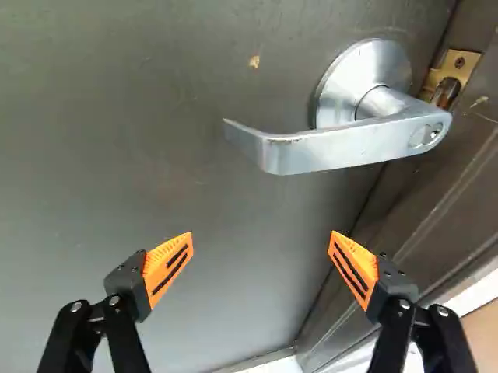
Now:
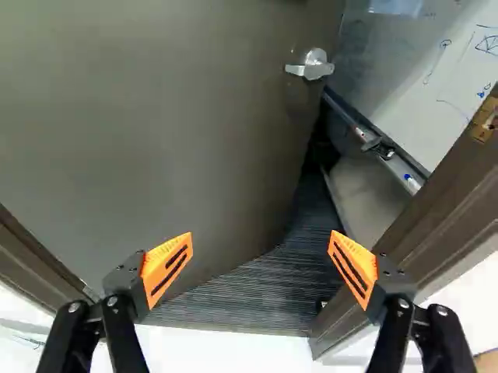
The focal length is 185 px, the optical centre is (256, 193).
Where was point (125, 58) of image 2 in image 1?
out of view
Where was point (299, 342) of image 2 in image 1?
[287, 363]
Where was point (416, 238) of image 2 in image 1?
hidden
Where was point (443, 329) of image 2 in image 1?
on the gripper
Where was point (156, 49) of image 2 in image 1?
out of view
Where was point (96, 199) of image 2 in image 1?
out of view
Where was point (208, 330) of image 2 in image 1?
out of view
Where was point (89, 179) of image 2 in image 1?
out of view
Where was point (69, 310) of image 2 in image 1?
on the gripper
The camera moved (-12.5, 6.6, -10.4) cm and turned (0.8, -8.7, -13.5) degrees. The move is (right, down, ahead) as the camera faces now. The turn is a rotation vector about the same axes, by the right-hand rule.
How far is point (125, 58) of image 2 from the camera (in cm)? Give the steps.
Match in image 1: out of view, so can't triangulate
Depth by eye: about 35.7 cm
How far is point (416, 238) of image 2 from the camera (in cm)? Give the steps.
Match in image 1: hidden, so can't triangulate
Depth by eye: about 33.4 cm
